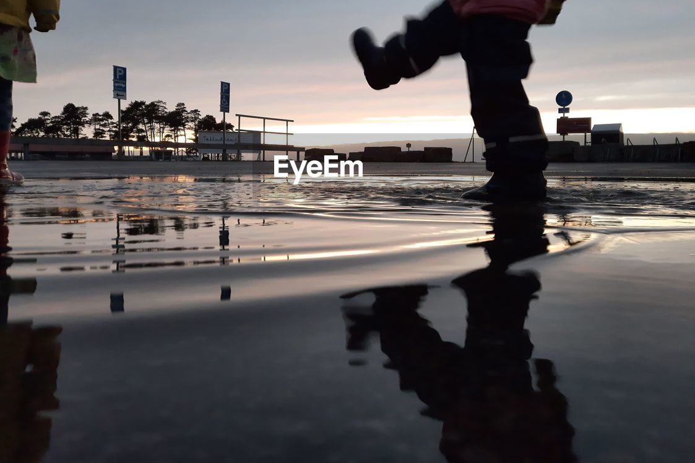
Measured in 3D, the distance from the black snow pants near (485, 80) to the red rubber boot near (1, 160) is 155 cm.
The red rubber boot near (1, 160) is at a depth of 242 cm.
